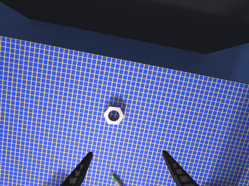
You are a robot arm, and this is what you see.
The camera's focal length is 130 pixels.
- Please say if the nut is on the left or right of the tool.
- Left
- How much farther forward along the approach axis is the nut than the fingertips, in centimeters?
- About 11.0 centimeters
